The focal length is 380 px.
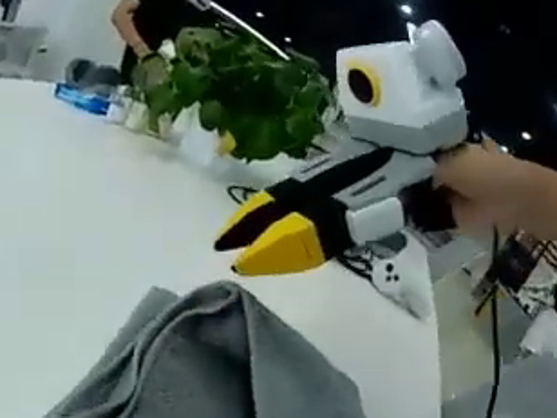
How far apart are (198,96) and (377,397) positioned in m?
0.555

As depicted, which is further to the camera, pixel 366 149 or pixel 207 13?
pixel 207 13

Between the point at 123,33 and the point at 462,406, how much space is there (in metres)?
1.619

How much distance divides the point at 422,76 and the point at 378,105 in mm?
36

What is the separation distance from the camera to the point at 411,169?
0.219 meters

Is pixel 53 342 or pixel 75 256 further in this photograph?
pixel 75 256

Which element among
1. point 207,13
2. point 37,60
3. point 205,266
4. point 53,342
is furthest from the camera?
point 37,60

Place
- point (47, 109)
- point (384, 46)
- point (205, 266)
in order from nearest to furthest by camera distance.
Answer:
1. point (384, 46)
2. point (205, 266)
3. point (47, 109)

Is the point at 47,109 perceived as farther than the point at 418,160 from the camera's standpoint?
Yes

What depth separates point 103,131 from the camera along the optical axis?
682mm

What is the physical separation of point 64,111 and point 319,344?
678mm

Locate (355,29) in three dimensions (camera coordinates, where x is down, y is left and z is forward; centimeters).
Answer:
(-239.4, -119.4, 469.0)

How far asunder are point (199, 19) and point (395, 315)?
147.5cm

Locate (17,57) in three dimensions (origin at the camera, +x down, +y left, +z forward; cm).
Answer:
(-123.7, 171.2, 216.5)

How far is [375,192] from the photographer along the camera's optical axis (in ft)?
0.707

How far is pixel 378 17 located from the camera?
4411mm

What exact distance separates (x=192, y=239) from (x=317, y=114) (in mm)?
440

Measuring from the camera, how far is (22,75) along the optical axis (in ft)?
7.316

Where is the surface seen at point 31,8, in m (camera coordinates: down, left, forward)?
(-2.056, 1.994, 2.702)

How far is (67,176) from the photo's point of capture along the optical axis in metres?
0.417

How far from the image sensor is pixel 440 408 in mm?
418

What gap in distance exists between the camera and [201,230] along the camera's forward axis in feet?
1.524

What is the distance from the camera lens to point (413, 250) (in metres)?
1.345
